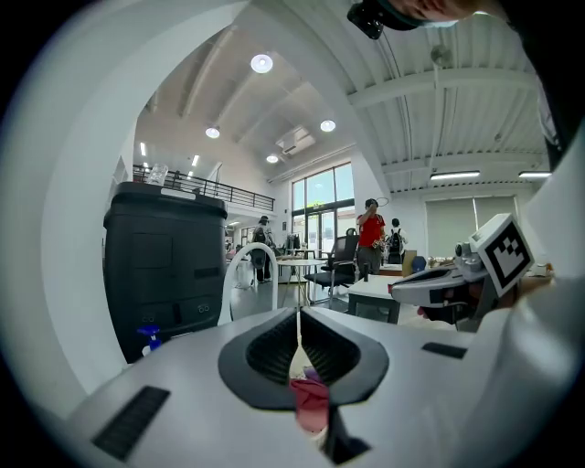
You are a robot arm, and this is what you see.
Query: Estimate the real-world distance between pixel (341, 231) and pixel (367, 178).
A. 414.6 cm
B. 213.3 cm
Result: B
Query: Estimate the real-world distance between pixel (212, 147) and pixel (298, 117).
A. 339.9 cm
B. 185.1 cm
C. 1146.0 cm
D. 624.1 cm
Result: A
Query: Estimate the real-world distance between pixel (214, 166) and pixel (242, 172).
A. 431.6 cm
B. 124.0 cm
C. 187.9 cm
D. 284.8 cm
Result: B
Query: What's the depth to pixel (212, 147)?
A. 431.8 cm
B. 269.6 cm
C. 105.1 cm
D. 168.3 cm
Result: A
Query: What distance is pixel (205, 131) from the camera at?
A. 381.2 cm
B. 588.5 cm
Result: A
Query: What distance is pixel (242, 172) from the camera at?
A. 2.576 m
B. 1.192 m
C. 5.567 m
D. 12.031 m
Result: C
